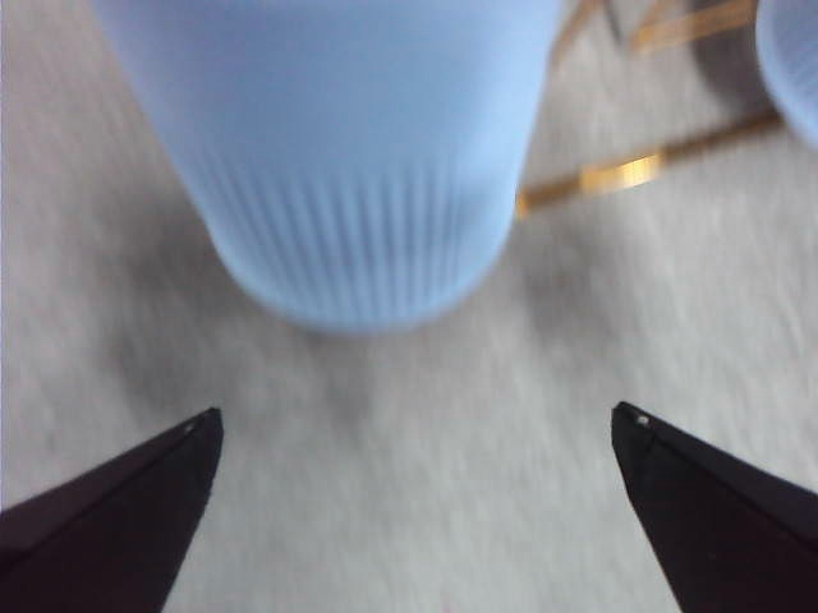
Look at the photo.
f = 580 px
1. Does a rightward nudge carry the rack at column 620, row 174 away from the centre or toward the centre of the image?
Away from the centre
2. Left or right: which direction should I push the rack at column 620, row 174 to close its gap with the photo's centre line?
Left
